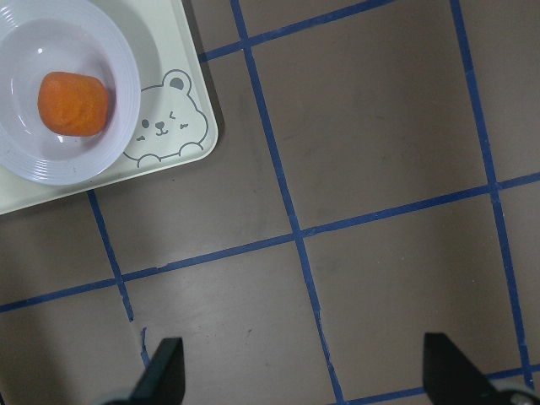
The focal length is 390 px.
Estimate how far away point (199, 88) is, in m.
0.467
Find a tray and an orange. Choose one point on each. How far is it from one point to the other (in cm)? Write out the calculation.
Tray: pixel (154, 27), depth ≈ 46.1 cm
Orange: pixel (72, 99), depth ≈ 42.0 cm
Difference across the image ≈ 12.2 cm
Depth difference = 46.1 − 42.0 = 4.1 cm
Total distance = √(difference across the image² + depth difference²) = √(12.2² + 4.1²) = 12.9 cm
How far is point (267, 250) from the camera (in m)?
0.492
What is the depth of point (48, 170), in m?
0.481
